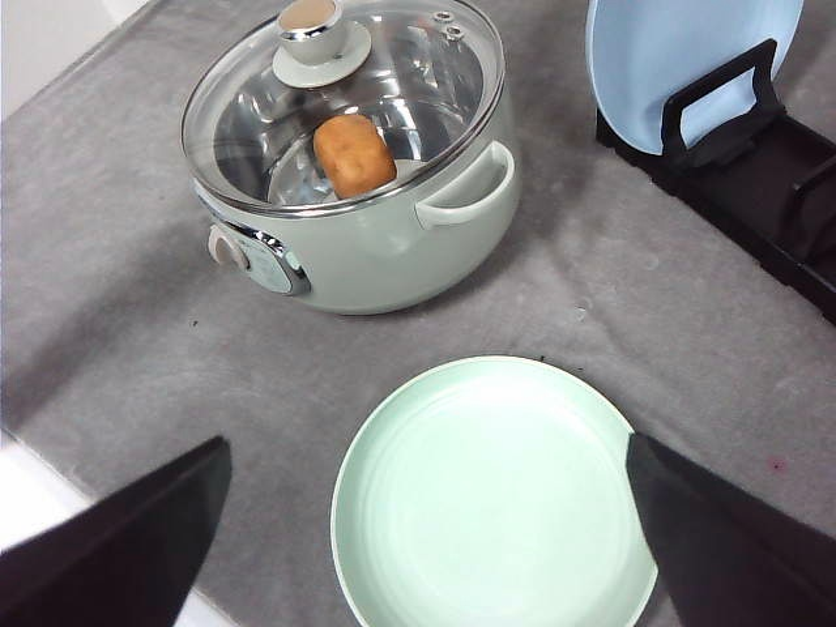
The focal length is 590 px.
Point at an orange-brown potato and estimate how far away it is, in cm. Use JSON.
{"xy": [353, 153], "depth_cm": 44.6}
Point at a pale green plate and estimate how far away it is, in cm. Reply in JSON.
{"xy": [483, 510], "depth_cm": 37.5}
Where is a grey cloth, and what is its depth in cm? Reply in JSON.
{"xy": [146, 352], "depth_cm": 50.7}
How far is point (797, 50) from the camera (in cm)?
54.5
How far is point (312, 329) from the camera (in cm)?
48.6
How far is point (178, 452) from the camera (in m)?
0.449
